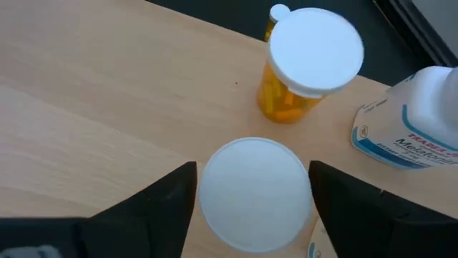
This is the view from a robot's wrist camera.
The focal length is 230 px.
Q: how far are the fingertips from the white labelled bottle at (415, 122)? Use inches.
Answer:
3.3
Which way, up or down in its own camera frame, should the end effector shift to point directly at the white cap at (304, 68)?
Answer:
up
Which way is the white cap from the fingertips, left or right, and how far? Use inches. Use signs: + is right.
Answer:
+0.9
In this picture, how far from the camera is the white-capped bottle at (254, 193)? Use inches.
Answer:
3.6
Report the distance the white cap lies ahead of the fingertips along the gripper's heading. Use inches.
Answer:
0.6
